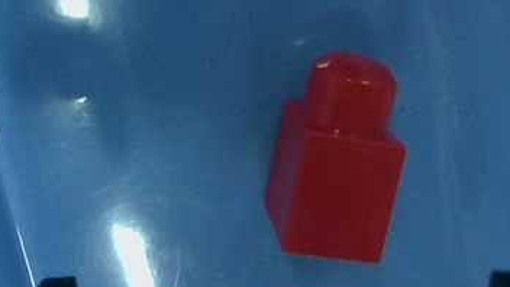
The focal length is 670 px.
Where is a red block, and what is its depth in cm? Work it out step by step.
Pixel: (333, 177)
Opposite edges: (317, 255), (361, 57)
Apparent size = sqrt((361 - 317)**2 + (255 - 57)**2) = 203 px
Actual size ~ 6.0 cm
Distance from the camera = focal length * actual size / apparent size = 670 * 6.0 / 203 = 19.8 cm
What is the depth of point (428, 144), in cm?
22.8
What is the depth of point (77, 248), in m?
0.219
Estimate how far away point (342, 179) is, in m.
0.194
